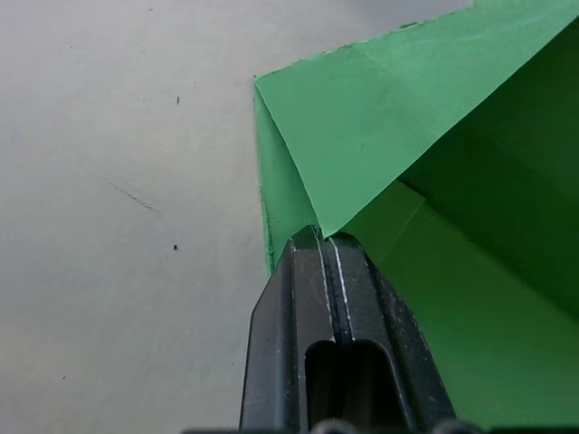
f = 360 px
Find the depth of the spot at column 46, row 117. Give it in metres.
Roughly 0.114 m.
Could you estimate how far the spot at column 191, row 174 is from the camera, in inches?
The spot at column 191, row 174 sits about 4.3 in away.
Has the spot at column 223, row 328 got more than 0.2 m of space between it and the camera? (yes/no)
no
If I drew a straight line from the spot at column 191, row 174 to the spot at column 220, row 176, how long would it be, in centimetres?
Estimated: 0.9 cm.
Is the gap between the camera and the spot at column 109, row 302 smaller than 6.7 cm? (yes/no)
no
